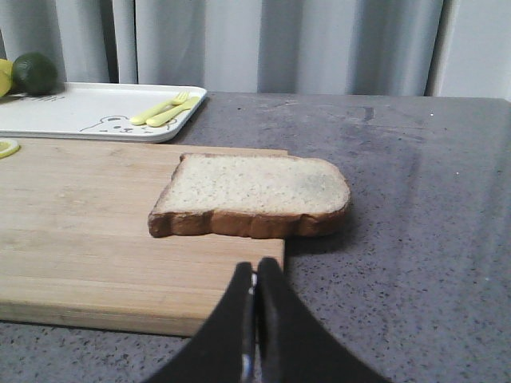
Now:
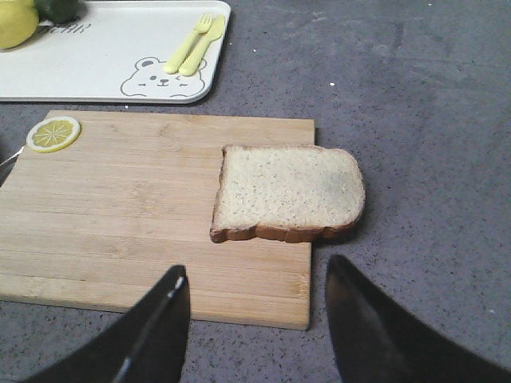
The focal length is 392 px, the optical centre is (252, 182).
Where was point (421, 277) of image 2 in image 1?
[435, 284]
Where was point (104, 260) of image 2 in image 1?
out of view
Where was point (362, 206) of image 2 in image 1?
[347, 200]
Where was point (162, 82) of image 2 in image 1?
[126, 130]
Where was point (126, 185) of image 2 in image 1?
[53, 188]
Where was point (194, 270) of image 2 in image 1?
[118, 263]
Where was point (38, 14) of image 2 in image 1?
[12, 80]
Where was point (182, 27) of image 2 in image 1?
[157, 101]
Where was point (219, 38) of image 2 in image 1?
[192, 108]
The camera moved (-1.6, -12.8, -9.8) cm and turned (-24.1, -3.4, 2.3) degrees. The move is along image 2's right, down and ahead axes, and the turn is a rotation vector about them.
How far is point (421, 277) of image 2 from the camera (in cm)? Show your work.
Match in image 1: (435, 284)
Lens distortion: small
Without the rotation = (435, 284) rotated by (24.1, 3.4, -2.3) degrees = (462, 109)
Parallax in y = 109 - 277 = -168 px
Pixels from centre = 109 - 182 = -73 px
Depth = (focal length × move down - pixels from centre × move ahead) / parallax = (392 × (-12.8) - (-73) × (-9.8)) / (-168) = (-5017.6 - 715.4) / (-168) = -5733 / (-168) = 34.1 cm
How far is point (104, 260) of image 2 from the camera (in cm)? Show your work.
Match in image 1: out of view, so can't triangulate
Depth ≈ 35.1 cm
